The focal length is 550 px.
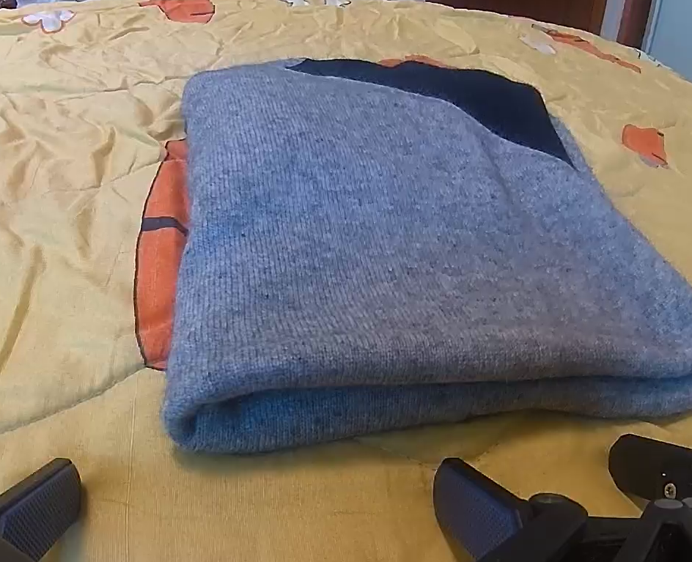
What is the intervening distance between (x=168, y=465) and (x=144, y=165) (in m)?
0.17

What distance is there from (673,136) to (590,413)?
0.40 m

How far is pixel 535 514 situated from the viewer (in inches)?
3.66

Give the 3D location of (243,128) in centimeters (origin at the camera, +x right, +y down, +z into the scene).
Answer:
(-4.0, -6.2, 21.4)

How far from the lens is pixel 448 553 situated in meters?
0.13

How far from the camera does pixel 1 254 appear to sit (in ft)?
0.64

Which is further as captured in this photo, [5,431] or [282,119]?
[282,119]

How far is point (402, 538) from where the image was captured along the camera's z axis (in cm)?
13.4

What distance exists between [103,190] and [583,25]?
8.970 feet

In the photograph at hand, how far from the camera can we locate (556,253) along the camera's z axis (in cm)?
21.1

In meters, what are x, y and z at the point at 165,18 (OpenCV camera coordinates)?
(-0.185, -0.292, 0.528)

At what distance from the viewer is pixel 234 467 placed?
143 millimetres

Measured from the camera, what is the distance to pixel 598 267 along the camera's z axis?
0.21 metres

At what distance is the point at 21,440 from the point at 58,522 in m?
0.04

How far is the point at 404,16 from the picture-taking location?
2.094 feet

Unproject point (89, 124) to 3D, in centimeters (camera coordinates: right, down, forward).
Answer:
(-15.2, -9.9, 29.8)

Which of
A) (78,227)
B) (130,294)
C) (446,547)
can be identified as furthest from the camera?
(78,227)

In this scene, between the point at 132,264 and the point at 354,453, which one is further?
the point at 132,264

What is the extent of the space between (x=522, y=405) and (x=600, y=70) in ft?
2.01

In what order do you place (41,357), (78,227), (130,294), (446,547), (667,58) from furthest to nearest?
(667,58) > (78,227) > (130,294) > (41,357) > (446,547)

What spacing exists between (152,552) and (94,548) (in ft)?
0.05

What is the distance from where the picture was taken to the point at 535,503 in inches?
3.77

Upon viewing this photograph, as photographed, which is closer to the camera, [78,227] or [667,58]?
[78,227]
